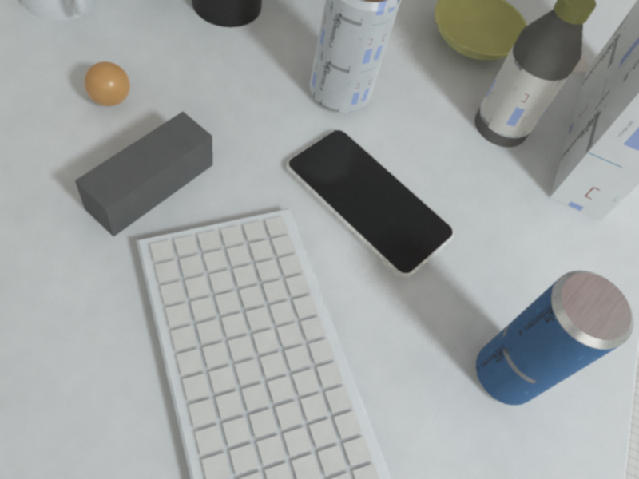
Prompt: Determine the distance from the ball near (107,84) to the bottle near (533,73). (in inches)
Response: Around 14.9 inches.

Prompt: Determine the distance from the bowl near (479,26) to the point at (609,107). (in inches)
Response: Around 9.0 inches.

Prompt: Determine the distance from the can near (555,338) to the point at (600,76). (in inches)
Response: Around 14.2 inches.

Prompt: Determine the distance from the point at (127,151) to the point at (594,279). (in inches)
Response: Around 14.2 inches.

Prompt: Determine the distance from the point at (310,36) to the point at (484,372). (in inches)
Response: Around 15.8 inches.

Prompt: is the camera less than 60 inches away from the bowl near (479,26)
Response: Yep.

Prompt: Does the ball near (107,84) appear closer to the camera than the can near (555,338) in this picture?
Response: Nope.

